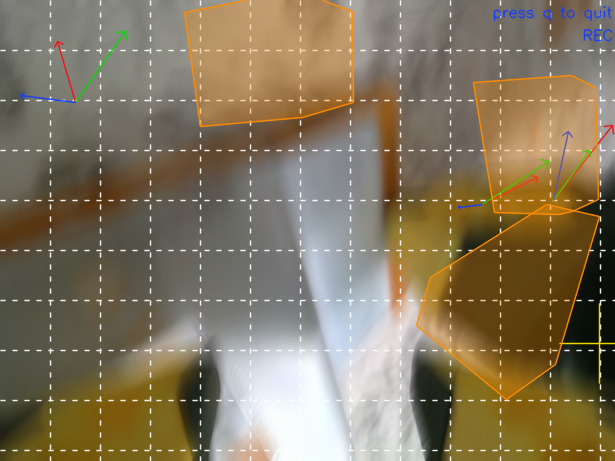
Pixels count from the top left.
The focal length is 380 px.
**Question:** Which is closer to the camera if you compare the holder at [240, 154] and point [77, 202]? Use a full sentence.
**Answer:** Between the holder at [240, 154] and point [77, 202], the one more in the foreground is point [77, 202].

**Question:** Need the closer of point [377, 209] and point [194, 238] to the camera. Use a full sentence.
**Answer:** Between point [194, 238] and point [377, 209], the nearer to the camera turns out to be point [194, 238].

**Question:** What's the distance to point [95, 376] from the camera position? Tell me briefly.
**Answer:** The distance between the lens and point [95, 376] is 0.096m.

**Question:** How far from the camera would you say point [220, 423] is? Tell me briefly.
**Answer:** Along the camera's viewing axis, point [220, 423] is 0.123m out.

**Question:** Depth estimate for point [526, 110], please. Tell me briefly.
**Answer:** The picture puts point [526, 110] at a depth of 0.223m.

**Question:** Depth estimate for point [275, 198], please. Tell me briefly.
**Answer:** Along the camera's viewing axis, point [275, 198] is 0.108m out.

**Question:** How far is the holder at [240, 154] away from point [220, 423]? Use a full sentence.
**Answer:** Measured point to point, the holder at [240, 154] and point [220, 423] are 0.088m apart.

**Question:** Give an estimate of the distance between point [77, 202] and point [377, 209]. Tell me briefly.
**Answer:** The estimated distance from point [377, 209] to point [77, 202] is 0.101m.

